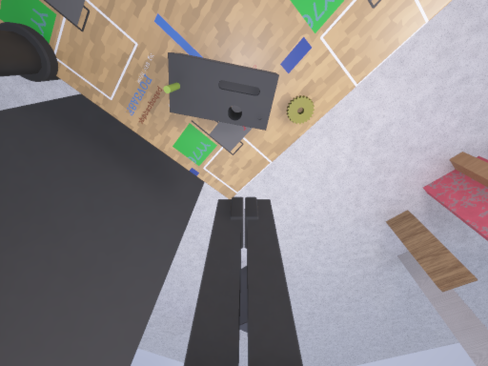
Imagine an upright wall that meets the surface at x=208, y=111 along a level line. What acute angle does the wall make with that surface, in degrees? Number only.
90
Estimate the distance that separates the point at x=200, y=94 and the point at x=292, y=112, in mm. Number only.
179
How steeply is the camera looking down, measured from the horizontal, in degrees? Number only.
57
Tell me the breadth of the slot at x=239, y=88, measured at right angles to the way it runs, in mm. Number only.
14
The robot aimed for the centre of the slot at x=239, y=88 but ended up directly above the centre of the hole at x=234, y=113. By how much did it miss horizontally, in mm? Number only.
41
